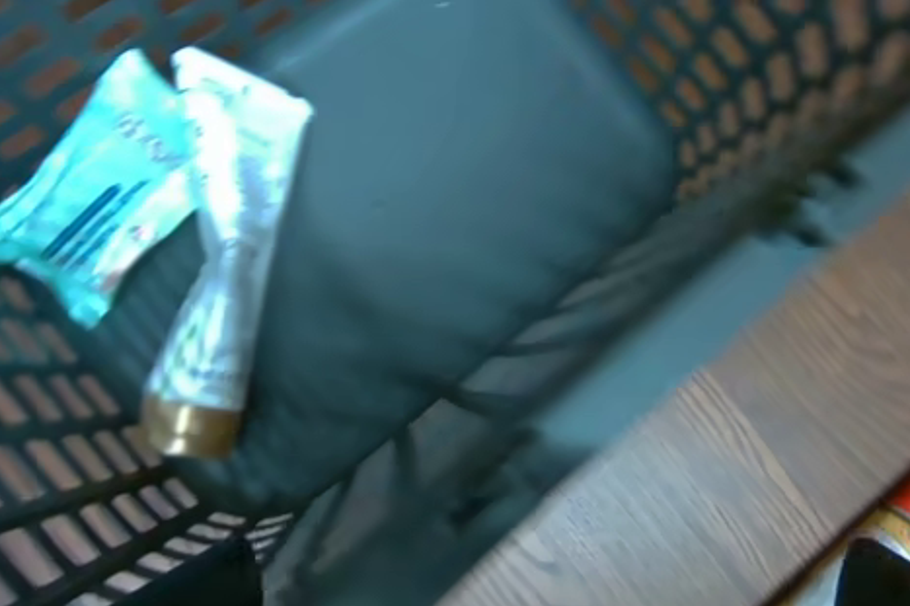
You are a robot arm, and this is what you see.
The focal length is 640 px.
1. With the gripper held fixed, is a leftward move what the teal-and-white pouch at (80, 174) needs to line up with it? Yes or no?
no
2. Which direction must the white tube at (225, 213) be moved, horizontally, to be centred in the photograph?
right
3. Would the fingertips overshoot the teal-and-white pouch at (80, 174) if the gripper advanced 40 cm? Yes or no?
yes
